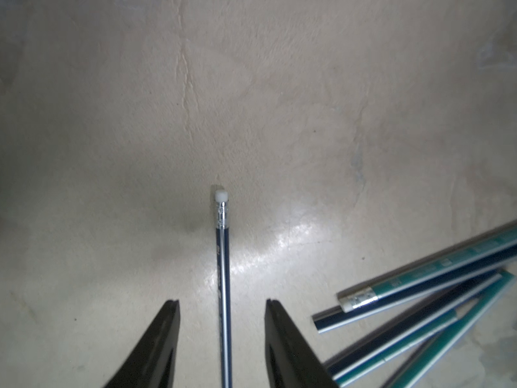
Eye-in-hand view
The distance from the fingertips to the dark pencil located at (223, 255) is 3.2cm.
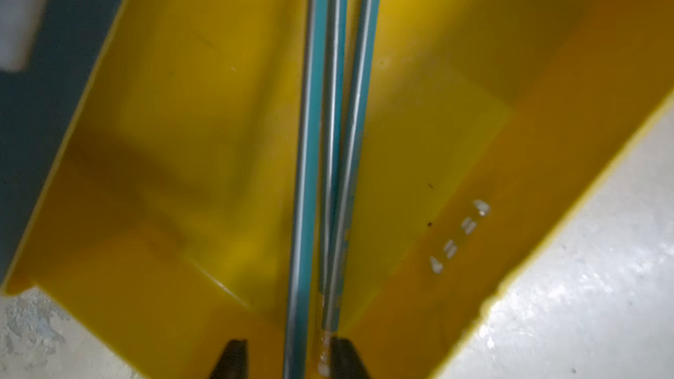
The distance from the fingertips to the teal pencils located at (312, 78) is 8.4cm.
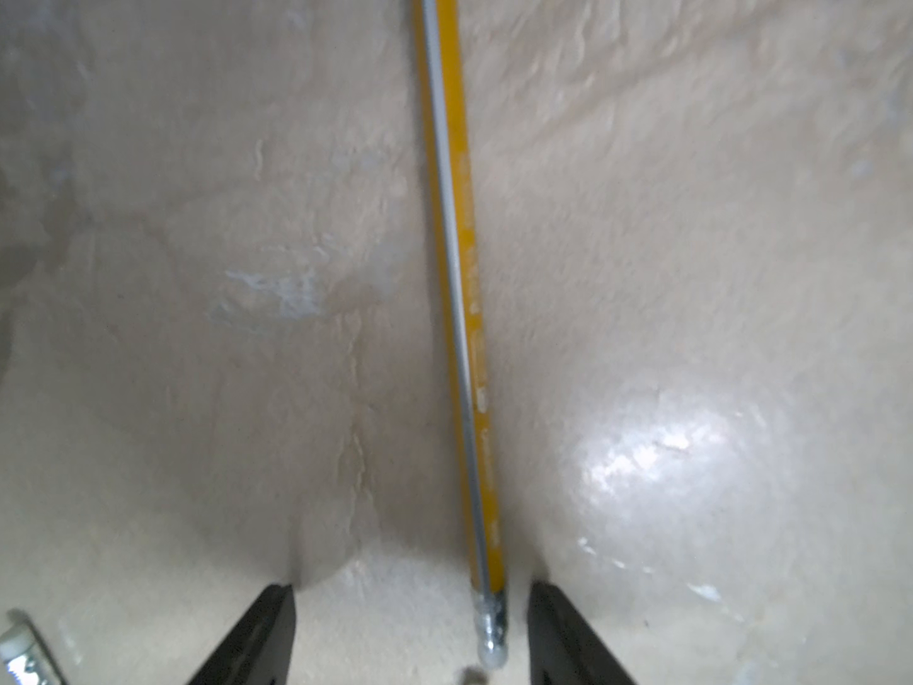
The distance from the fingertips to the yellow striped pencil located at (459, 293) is 6.7cm.
